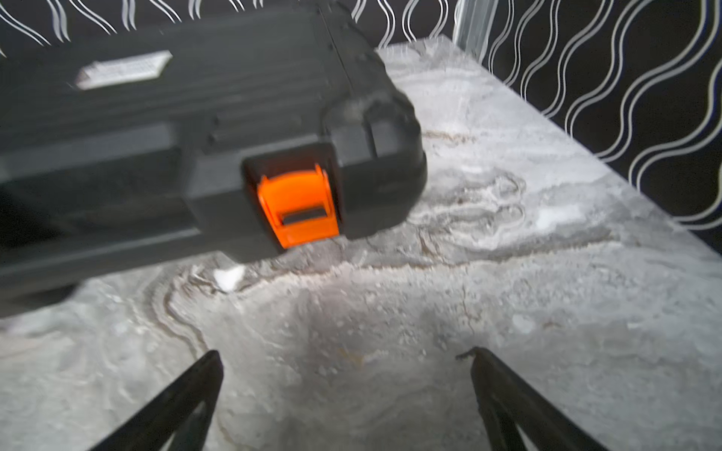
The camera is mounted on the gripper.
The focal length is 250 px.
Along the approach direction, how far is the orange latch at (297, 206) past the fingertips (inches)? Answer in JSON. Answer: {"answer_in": 2.5}
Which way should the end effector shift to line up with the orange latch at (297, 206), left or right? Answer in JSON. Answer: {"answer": "left"}
